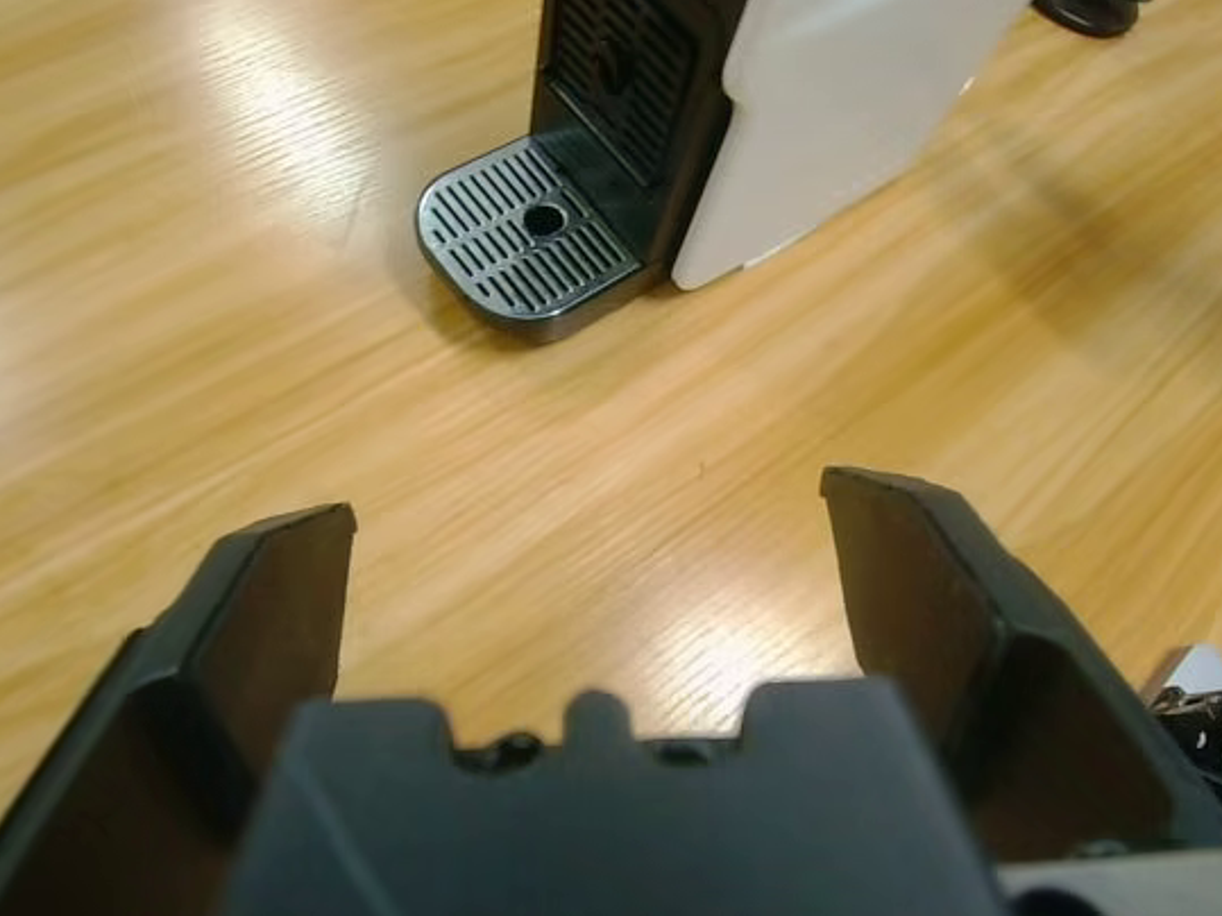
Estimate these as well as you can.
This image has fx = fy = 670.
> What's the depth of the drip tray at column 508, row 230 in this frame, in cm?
28.7 centimeters or so.
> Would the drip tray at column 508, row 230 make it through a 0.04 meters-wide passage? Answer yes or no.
No.
